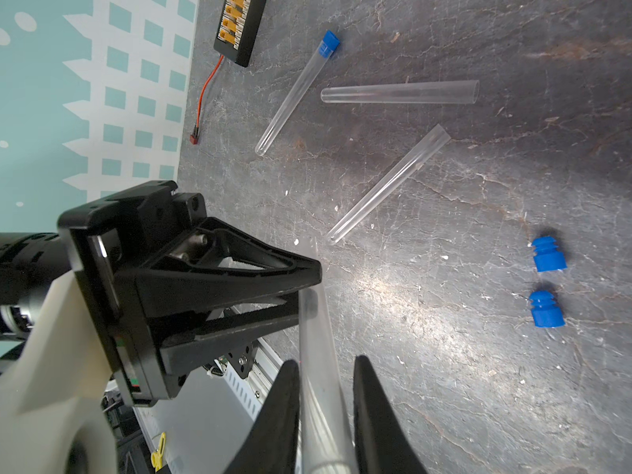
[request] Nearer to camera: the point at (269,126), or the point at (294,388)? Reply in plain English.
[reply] Looks like the point at (294,388).
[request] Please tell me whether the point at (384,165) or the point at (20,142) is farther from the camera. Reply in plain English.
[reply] It's the point at (20,142).
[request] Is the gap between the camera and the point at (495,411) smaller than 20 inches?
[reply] Yes.
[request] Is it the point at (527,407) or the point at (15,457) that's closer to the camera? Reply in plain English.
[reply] The point at (15,457), it seems.
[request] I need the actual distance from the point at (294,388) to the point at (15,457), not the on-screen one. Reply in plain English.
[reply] I get 2.5 inches.
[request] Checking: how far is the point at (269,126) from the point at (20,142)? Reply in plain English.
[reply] They're about 16.3 inches apart.
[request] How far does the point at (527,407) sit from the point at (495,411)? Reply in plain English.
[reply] Estimated: 0.9 inches.
